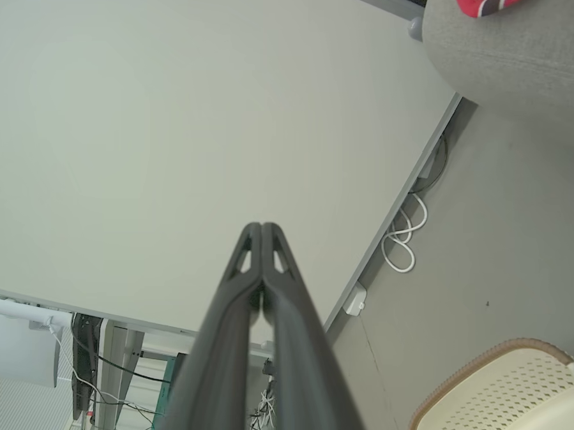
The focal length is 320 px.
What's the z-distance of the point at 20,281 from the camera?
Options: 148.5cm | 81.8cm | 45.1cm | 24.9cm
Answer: 81.8cm
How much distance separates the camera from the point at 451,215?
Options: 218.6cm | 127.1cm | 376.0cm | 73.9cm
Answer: 73.9cm
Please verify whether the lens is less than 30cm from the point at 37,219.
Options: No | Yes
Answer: No
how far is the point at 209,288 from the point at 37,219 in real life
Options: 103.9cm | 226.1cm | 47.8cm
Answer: 47.8cm
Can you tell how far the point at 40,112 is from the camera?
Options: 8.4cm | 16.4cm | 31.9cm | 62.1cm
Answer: 62.1cm
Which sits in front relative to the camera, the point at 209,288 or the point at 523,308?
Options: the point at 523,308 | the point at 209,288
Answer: the point at 523,308
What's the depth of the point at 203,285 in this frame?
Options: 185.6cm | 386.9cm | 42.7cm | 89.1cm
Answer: 89.1cm
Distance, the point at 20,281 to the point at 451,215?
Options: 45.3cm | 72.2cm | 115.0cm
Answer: 115.0cm
